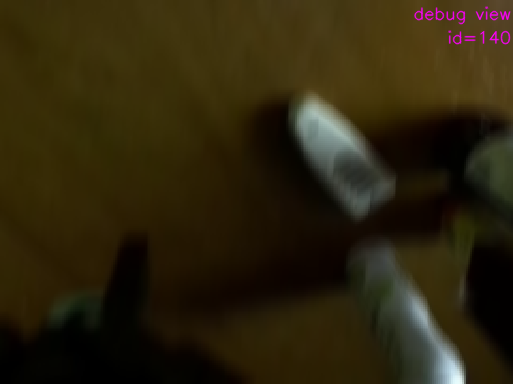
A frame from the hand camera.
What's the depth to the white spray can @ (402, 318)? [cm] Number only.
52.5
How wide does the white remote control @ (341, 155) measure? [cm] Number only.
4.8
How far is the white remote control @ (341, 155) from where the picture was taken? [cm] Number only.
53.5
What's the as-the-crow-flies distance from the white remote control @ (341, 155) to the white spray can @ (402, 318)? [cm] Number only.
15.5
